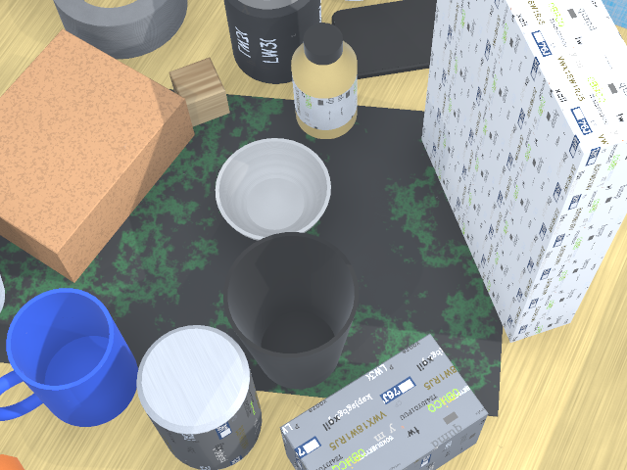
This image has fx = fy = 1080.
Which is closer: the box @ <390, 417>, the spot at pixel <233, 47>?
the box @ <390, 417>
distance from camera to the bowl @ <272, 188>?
87.6 centimetres
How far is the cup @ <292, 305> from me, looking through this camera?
82.0 centimetres
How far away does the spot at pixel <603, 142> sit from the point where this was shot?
55.5 centimetres
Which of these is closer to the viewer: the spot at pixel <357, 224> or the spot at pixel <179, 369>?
the spot at pixel <179, 369>
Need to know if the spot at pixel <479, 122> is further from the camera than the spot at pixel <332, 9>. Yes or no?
no
